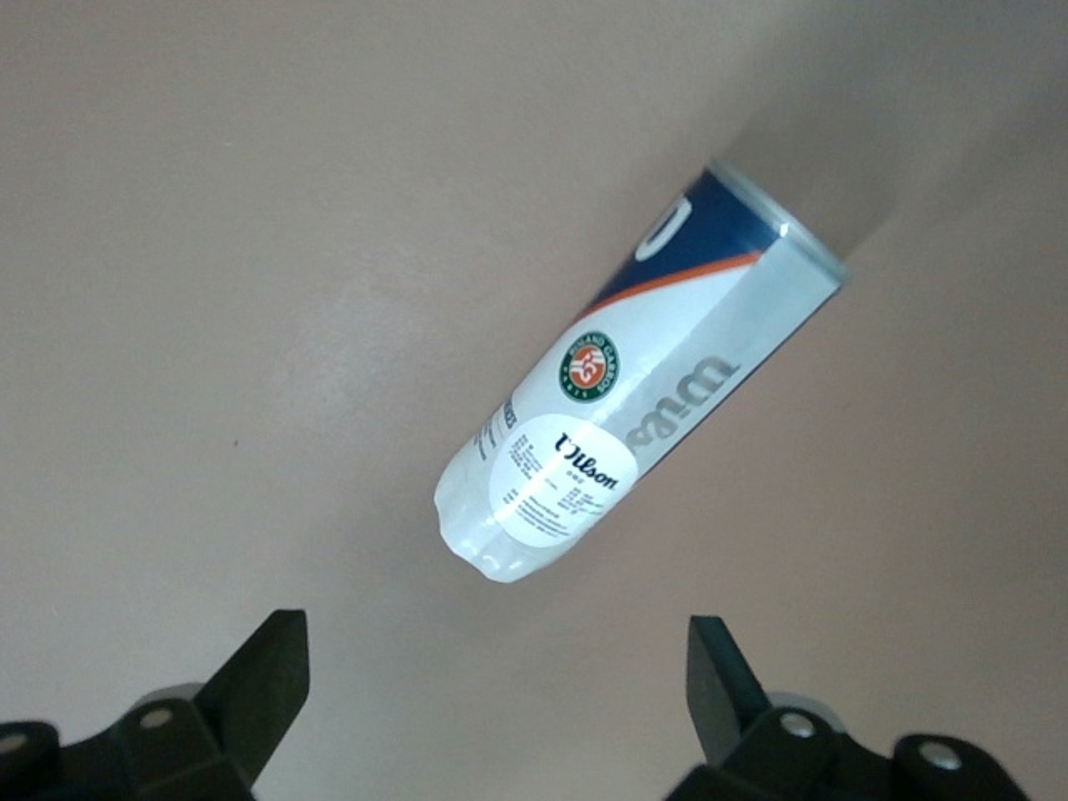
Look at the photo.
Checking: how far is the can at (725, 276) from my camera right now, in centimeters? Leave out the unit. 24
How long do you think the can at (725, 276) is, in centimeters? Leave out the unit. 21
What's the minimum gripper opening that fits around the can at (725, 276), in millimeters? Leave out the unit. 68
